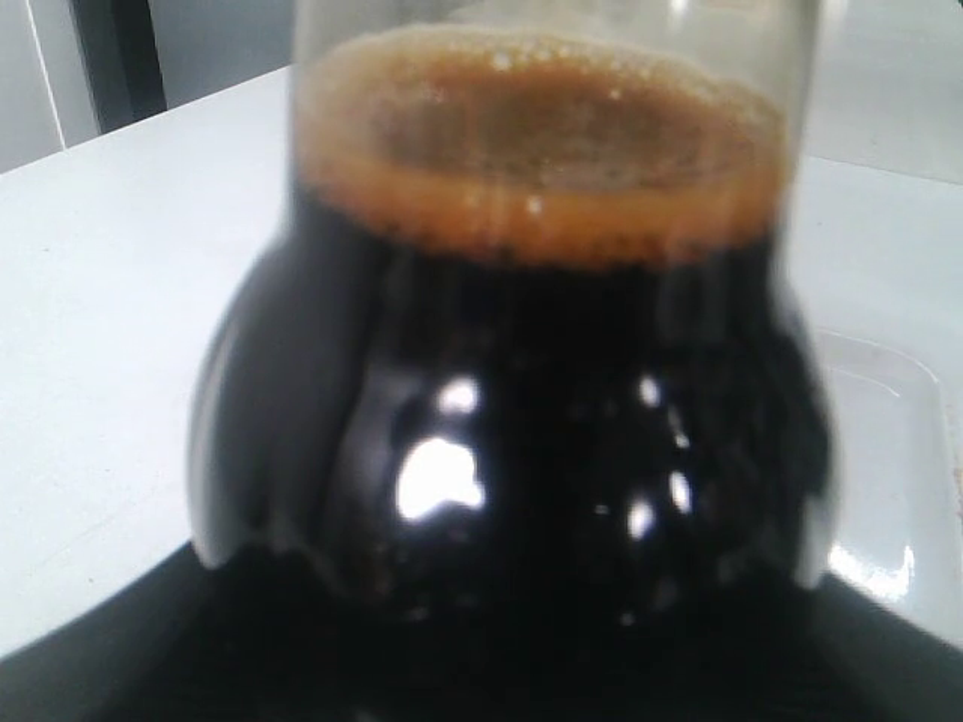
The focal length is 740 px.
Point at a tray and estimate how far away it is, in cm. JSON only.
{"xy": [888, 453], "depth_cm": 31.1}
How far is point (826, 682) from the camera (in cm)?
6.8
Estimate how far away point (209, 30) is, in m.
1.04
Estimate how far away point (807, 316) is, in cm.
40.1
